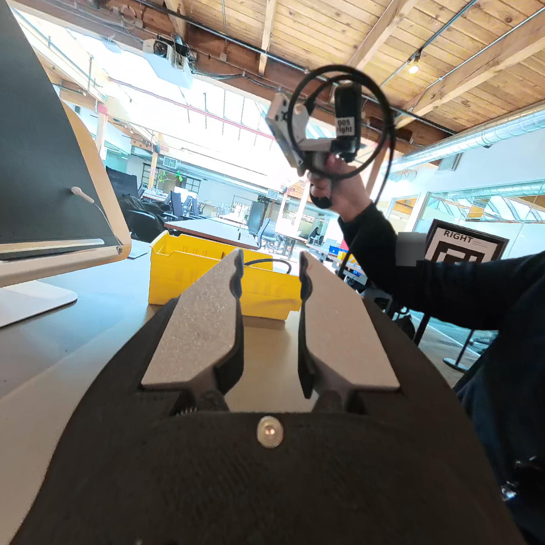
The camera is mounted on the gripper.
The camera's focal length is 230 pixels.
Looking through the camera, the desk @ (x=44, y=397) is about 0.6 ft away.
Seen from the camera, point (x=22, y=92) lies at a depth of 0.9 ft.
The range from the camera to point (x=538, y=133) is 9.6 ft.
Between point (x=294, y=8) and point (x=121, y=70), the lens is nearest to point (x=294, y=8).
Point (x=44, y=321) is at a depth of 0.9 ft.
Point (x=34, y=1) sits 10.5 ft from the camera.
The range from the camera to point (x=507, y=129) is 8.2 ft.
